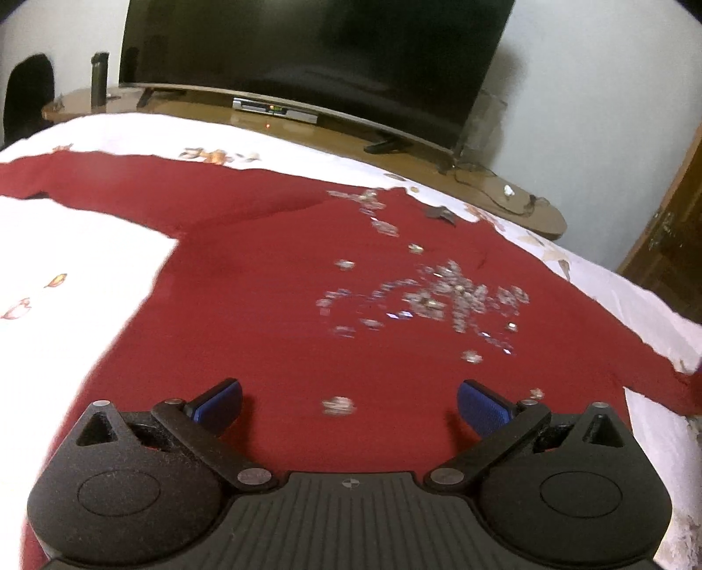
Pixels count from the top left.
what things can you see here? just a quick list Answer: red top, bed with white sheet, tv, wooden stand, door, gripper
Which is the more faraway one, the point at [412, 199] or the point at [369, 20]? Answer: the point at [369, 20]
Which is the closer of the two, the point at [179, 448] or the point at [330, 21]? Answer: the point at [179, 448]
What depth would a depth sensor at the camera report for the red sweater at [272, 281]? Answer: 23.5 cm
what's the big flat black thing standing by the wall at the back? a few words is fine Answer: a television
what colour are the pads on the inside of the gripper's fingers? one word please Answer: blue
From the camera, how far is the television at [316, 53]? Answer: 69.4 cm
